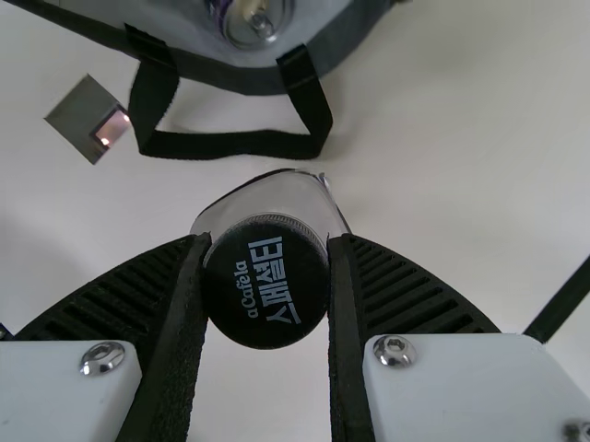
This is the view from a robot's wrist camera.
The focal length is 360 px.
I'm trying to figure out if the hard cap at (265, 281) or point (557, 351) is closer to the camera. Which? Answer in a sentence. I'd say the hard cap at (265, 281).
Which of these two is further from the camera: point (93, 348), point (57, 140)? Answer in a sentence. Point (57, 140) is deeper.
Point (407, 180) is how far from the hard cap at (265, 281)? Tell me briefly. ~24.4 cm
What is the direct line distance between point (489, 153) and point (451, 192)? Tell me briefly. 5.0 cm or so.
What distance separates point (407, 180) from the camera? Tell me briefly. About 31.8 cm.
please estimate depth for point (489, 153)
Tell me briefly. 31.6 cm.
